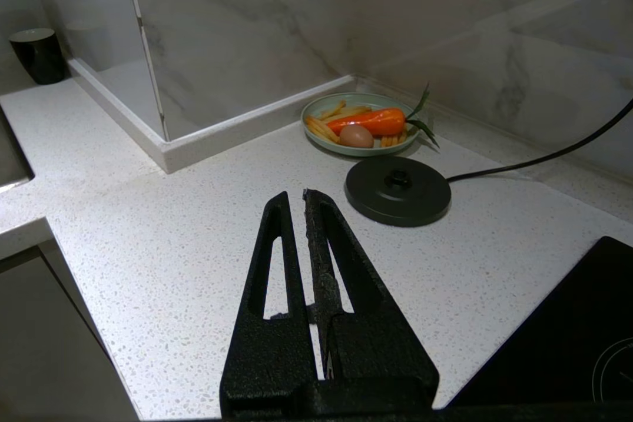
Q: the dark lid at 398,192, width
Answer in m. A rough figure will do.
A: About 0.14 m
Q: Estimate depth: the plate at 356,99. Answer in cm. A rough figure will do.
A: About 69 cm
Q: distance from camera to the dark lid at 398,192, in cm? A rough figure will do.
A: About 50 cm
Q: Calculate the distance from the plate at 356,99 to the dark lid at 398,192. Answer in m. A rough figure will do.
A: About 0.26 m
